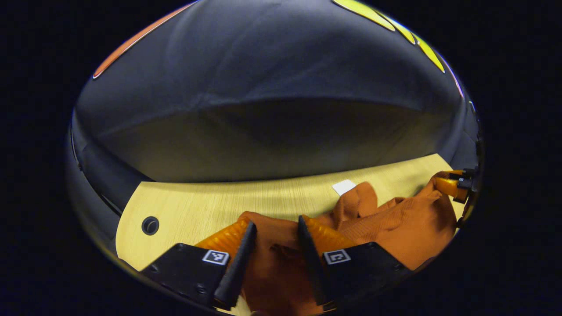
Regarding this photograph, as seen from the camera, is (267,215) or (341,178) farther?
(341,178)

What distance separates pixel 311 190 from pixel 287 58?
27.2 centimetres

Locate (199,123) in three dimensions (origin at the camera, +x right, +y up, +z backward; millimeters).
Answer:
(-112, 58, -168)

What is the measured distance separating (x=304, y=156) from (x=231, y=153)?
130 mm

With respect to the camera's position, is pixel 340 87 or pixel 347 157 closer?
pixel 340 87

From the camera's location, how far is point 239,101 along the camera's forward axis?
5.78 inches

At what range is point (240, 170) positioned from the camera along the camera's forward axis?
271 millimetres

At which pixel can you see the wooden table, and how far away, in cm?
[197,206], 26.2 cm

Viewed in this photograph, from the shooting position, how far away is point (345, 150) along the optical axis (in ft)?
0.82

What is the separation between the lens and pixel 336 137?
8.57 inches

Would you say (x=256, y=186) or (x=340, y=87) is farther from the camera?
(x=256, y=186)

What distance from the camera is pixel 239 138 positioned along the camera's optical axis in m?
0.20

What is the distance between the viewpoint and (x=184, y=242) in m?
0.18

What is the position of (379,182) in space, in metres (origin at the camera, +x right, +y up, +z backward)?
(0.253, -0.063, -0.289)

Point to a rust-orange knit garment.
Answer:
[394,228]

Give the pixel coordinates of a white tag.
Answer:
(344, 187)

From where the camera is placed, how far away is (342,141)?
0.750 ft

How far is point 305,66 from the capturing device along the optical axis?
127 mm

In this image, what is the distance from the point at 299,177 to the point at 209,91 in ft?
0.87

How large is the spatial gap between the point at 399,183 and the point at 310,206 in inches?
10.52
